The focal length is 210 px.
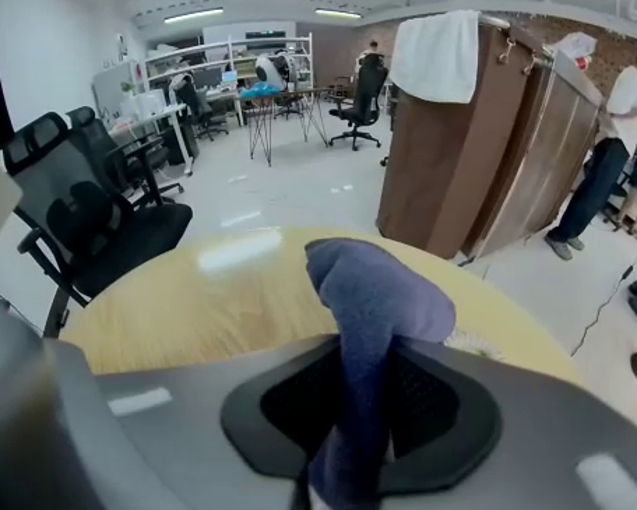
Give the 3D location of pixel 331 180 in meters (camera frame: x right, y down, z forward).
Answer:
(0.107, -0.678, 1.851)

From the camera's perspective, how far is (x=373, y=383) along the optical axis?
8.8cm

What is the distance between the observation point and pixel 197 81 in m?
3.176

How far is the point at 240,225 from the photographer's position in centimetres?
153.3

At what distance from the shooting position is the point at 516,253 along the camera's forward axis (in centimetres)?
95.6

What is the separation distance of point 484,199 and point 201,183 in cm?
242.5

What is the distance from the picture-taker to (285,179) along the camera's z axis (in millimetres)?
1948

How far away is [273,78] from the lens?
67.34 inches

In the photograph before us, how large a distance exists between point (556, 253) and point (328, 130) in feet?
10.229

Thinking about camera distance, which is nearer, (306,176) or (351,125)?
(306,176)

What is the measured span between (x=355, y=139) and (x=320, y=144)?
467 mm

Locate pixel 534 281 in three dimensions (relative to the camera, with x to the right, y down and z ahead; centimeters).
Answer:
(119.6, 19.4, 79.9)

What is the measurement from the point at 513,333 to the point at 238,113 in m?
4.929

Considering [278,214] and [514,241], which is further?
[278,214]

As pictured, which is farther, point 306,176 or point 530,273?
point 306,176

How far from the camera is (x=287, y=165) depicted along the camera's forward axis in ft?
7.103

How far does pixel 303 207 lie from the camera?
1606 millimetres
